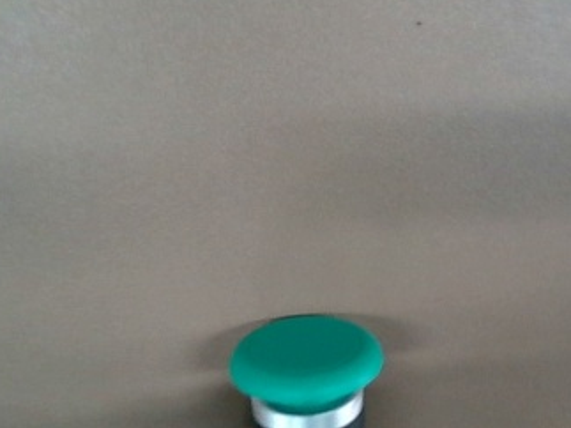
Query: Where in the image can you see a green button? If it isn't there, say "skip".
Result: (304, 386)
